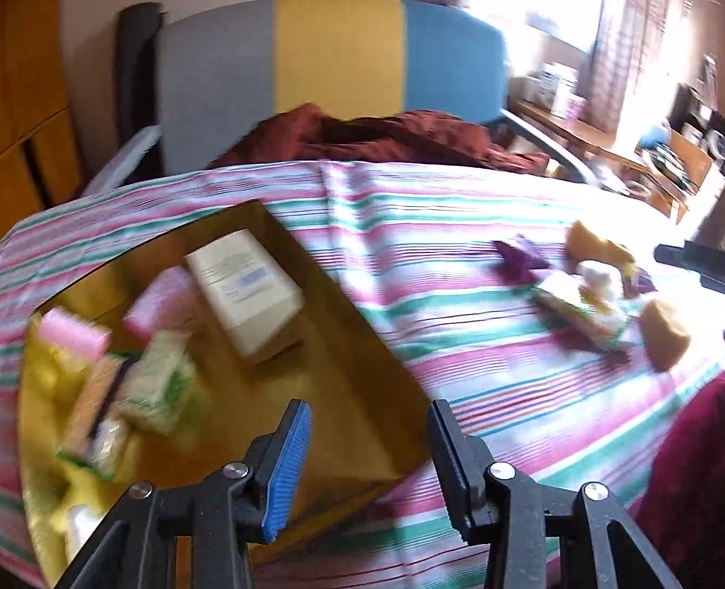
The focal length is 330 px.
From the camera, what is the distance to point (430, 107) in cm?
90.9

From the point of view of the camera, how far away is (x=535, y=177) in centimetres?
54.6

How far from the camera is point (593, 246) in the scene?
330mm

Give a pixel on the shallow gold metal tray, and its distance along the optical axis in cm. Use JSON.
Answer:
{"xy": [354, 374], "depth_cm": 23.5}

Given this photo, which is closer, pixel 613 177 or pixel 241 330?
pixel 241 330

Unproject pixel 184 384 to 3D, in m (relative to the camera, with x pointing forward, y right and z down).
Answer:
(0.209, -0.131, 0.063)

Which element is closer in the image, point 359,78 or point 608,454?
point 608,454

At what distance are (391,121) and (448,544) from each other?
2.182 ft

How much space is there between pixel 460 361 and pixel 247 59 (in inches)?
38.25

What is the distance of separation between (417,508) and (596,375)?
20.5 centimetres

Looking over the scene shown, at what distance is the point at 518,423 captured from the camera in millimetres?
209

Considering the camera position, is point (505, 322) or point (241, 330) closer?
point (241, 330)

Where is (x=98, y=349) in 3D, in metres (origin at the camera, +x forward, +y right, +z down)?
(0.210, -0.224, 0.041)

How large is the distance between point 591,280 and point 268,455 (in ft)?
1.066

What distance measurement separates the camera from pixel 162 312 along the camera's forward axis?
9.19 inches

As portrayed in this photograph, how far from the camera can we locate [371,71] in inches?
32.21

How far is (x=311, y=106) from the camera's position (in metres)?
0.588

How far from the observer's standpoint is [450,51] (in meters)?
0.808
